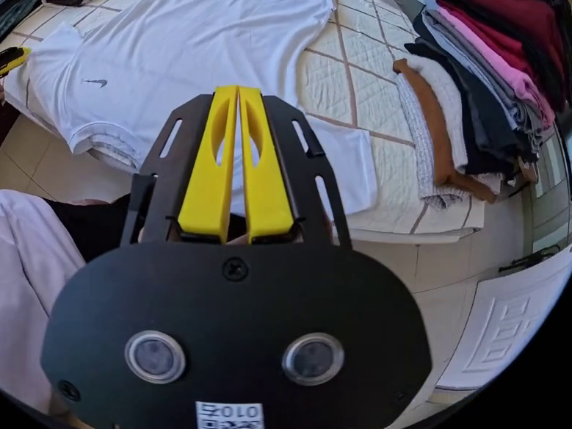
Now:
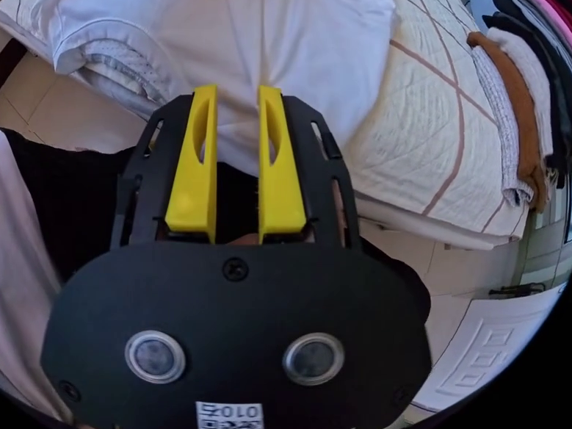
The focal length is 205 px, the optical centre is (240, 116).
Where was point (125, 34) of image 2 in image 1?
[117, 133]
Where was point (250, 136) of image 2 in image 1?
hidden
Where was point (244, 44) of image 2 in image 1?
hidden
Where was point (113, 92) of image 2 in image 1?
[113, 164]
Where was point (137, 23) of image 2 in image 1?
[123, 126]
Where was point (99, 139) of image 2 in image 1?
[98, 189]
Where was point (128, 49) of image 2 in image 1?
[121, 142]
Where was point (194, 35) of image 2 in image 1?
[156, 134]
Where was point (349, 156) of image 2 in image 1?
hidden
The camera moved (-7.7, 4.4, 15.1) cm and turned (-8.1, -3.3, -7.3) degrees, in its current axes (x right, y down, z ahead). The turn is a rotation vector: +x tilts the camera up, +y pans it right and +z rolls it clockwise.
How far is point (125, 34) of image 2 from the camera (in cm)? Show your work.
In image 1: (117, 133)
Lens distortion: too large to triangulate
Depth by eye ≈ 19.1 cm
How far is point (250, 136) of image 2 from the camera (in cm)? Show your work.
In image 1: hidden, so can't triangulate
Depth by eye ≈ 19.4 cm
